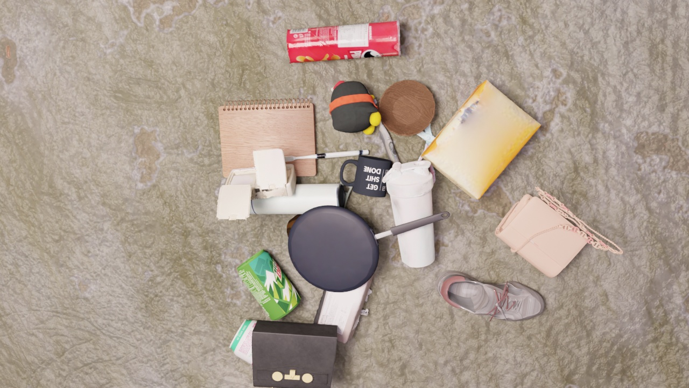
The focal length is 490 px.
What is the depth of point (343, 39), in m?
0.978
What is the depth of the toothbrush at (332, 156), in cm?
106.6
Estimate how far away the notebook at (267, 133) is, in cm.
108.9
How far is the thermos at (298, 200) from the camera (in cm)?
106.9
